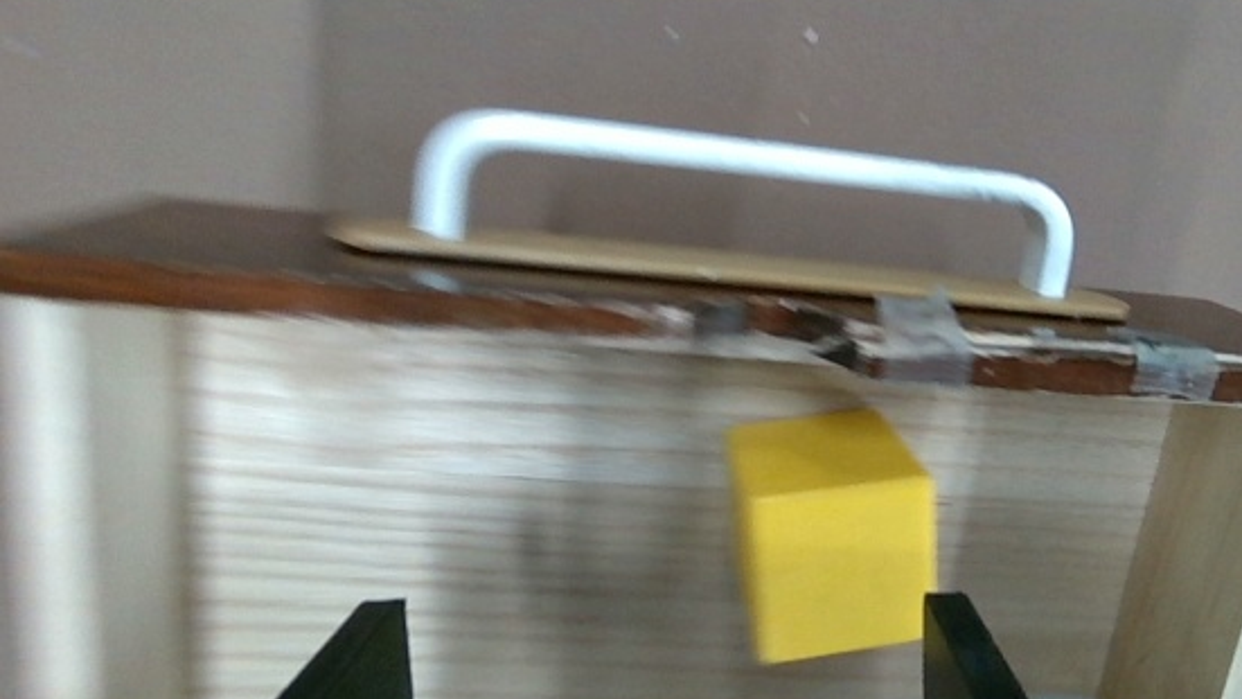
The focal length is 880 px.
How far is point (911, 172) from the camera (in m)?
0.220
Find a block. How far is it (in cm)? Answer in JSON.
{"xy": [835, 528], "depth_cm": 21.8}
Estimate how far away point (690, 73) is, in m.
0.349
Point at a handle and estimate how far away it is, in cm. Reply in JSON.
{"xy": [744, 165], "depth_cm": 21.5}
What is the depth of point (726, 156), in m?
0.213
